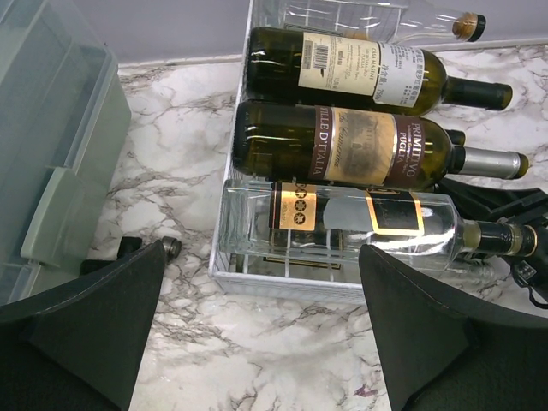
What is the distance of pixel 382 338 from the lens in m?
0.118

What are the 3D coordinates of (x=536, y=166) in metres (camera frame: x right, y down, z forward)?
(0.397, -0.066, 0.507)

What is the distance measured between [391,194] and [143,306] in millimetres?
214

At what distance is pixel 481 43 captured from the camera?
585 mm

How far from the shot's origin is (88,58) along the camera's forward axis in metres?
0.378

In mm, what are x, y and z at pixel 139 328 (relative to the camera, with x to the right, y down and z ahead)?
(-50, 44, 123)

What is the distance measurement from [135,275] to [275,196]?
162 millimetres

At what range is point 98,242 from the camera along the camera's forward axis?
42.7 centimetres

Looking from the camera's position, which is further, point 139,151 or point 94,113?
point 139,151

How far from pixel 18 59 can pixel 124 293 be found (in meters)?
0.289

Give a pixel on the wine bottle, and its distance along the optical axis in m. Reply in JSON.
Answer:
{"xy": [342, 224], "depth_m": 0.269}

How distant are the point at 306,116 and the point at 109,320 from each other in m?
0.245

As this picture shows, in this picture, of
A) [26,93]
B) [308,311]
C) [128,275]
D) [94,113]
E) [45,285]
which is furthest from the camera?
[308,311]

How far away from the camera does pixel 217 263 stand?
28.5cm

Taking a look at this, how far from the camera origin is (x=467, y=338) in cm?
6.5

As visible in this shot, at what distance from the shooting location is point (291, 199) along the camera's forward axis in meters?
0.269

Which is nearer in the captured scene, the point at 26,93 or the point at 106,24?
the point at 26,93

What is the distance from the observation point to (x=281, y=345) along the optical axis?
399mm
